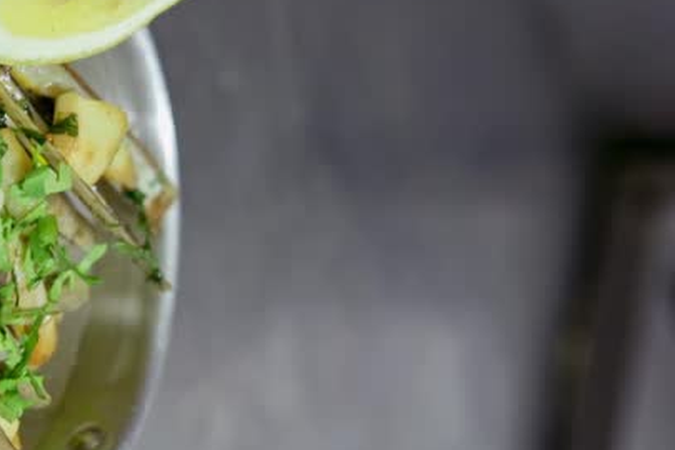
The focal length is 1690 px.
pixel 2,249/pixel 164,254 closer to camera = Pixel 2,249.
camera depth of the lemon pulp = 45.0 centimeters.
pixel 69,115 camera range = 47.9 centimeters.
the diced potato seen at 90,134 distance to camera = 48.3 centimeters.
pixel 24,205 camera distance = 45.5 centimeters.
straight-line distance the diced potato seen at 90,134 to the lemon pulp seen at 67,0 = 4.7 centimeters.
